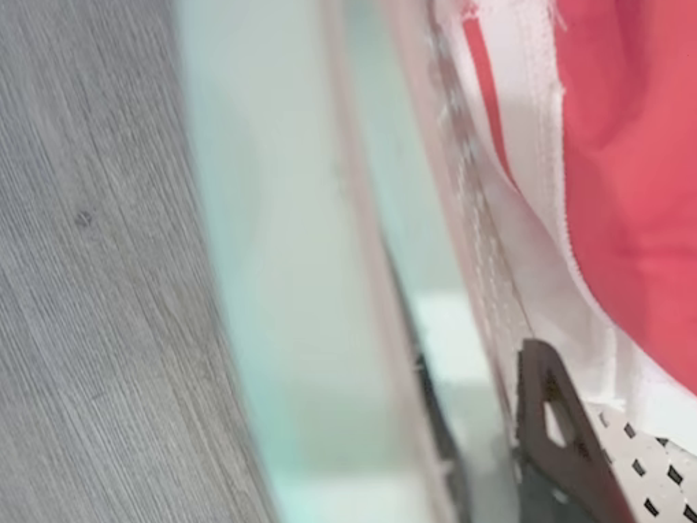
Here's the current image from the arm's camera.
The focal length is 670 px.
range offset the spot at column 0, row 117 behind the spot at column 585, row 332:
29.5 cm
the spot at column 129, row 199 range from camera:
43.4 cm
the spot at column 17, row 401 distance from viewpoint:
46.8 cm
